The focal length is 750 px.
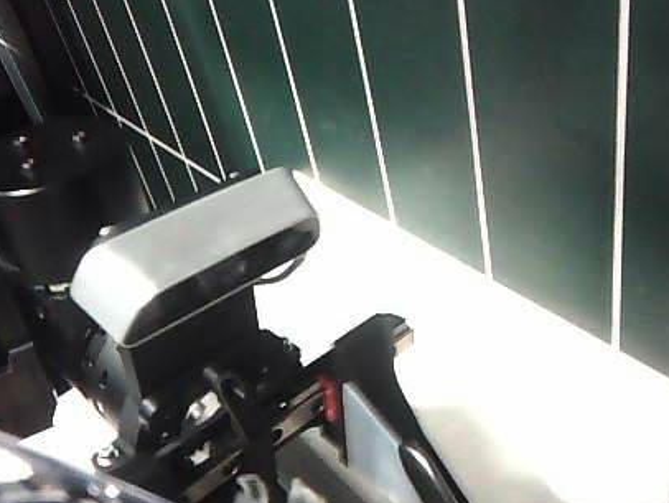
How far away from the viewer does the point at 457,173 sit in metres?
0.382

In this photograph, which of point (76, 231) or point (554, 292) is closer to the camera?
point (76, 231)

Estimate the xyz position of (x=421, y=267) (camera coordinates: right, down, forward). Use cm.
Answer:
(5.3, 1.0, 45.6)

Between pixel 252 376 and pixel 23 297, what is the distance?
10.0cm

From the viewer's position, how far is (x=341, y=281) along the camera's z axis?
525 mm

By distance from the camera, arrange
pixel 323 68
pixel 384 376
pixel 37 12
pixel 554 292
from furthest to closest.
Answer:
1. pixel 37 12
2. pixel 323 68
3. pixel 554 292
4. pixel 384 376

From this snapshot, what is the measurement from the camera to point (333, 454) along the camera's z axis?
16.17 inches

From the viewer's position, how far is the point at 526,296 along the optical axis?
390 mm

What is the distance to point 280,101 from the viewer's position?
49.9 cm

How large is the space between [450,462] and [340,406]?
14.1 cm

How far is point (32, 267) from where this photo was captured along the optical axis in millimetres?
285

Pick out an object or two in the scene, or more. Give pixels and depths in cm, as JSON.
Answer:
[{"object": "white counter", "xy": [534, 437], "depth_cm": 39.3}]

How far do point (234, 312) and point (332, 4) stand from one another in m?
0.203

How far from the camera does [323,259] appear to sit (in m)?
0.543

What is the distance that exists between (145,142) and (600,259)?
57.9 cm

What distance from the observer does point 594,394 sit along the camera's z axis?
0.374m

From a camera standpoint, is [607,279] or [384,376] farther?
[607,279]

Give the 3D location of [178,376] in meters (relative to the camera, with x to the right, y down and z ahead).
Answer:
(-0.054, 0.043, 0.263)
